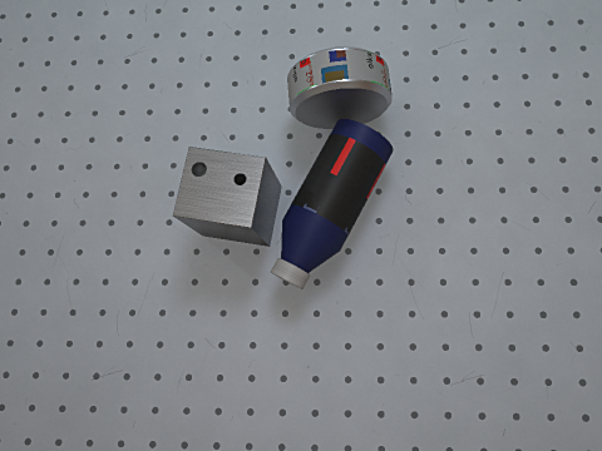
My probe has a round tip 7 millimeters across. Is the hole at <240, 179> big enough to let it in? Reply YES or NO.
YES
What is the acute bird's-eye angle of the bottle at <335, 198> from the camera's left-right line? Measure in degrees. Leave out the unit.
61
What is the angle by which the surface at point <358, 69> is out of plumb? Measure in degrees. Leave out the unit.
68
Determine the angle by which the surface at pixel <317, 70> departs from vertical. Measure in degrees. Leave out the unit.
70
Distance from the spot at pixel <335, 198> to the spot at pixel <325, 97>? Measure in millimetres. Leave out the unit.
79
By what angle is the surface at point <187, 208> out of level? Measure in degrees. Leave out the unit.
0
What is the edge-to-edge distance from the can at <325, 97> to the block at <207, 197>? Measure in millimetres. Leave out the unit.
51
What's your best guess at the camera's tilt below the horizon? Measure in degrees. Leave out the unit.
76
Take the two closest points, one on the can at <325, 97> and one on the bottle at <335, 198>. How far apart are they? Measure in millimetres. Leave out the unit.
5
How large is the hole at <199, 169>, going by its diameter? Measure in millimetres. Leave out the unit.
12
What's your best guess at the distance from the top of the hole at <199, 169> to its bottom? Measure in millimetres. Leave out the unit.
22
